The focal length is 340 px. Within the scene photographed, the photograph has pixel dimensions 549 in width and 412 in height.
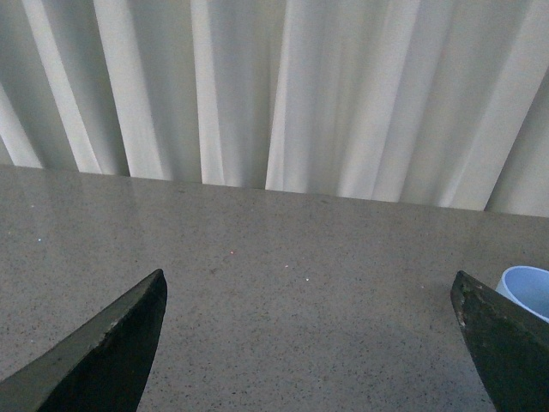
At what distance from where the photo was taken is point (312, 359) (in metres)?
0.370

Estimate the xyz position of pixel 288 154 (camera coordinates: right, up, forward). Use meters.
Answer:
(0.026, 0.105, 0.631)

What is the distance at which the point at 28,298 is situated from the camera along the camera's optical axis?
1.414ft

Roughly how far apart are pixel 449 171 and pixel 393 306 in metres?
0.324

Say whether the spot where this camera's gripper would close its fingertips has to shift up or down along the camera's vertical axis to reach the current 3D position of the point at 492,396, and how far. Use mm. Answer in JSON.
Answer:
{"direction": "down", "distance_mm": 24}

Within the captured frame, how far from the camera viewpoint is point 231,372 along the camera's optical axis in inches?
13.93

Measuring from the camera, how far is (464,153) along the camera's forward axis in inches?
23.50

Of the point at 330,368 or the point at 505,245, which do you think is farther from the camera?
the point at 505,245

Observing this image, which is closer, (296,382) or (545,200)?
(296,382)

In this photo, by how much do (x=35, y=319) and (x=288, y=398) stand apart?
1.019ft

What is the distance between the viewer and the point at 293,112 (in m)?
0.583

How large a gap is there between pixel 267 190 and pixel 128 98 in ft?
1.009

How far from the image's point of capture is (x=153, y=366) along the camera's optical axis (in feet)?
1.172

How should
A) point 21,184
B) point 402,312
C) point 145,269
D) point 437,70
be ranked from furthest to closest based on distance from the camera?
point 21,184, point 437,70, point 145,269, point 402,312

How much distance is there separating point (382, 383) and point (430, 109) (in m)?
0.440

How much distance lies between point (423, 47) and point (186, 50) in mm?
380

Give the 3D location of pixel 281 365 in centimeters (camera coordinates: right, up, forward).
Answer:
(0.8, -16.4, 36.3)

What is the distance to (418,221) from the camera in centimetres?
61.7

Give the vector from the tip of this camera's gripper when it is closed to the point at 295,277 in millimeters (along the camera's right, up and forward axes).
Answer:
(21, -72, 377)

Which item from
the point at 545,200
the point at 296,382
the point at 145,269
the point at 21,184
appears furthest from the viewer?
the point at 21,184

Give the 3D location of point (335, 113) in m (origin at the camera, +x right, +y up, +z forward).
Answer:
(0.109, 0.172, 0.605)

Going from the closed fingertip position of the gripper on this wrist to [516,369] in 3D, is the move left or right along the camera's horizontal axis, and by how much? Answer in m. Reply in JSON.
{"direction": "right", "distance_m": 0.045}

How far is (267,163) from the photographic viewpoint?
69.2 centimetres

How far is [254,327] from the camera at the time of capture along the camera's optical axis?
404mm

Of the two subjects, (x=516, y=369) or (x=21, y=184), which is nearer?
(x=516, y=369)

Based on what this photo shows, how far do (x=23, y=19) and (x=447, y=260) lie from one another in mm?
810

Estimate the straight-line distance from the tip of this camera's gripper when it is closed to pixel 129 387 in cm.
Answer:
5.2
